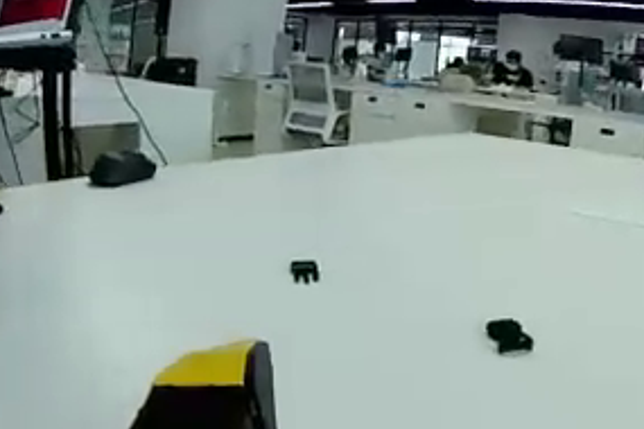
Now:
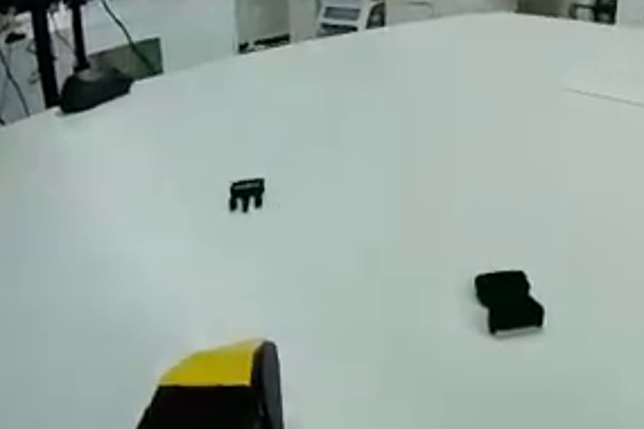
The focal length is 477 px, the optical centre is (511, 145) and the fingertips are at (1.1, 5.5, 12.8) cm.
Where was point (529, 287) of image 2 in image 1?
[524, 331]
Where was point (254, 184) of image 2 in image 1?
[308, 264]
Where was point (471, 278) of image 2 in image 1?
[481, 324]
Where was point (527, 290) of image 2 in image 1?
[523, 332]
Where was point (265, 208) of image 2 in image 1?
[319, 282]
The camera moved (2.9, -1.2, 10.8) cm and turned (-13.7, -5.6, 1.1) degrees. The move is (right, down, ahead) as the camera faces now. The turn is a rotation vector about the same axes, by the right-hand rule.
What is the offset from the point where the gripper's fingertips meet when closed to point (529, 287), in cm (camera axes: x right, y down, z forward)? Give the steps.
In image 1: (524, 331)
Lens distortion: too large to triangulate
Estimated depth ≈ 17.4 cm
Right of the camera ≈ 0.7 cm
Down from the camera ≈ 5.4 cm
Offset = (right, down, depth) - fingertips = (0.7, 5.4, 17.4) - (1.1, 5.5, 12.8) = (-0.4, -0.1, 4.6) cm
Would closing now pinch that exact spot? no
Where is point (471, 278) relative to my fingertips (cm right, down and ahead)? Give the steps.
In image 1: (481, 324)
Lens distortion: too large to triangulate
Estimated depth ≈ 18.8 cm
Right of the camera ≈ -1.7 cm
Down from the camera ≈ 5.4 cm
Offset = (right, down, depth) - fingertips = (-1.7, 5.4, 18.8) - (1.1, 5.5, 12.8) = (-2.8, -0.1, 6.0) cm
Would closing now pinch that exact spot? no
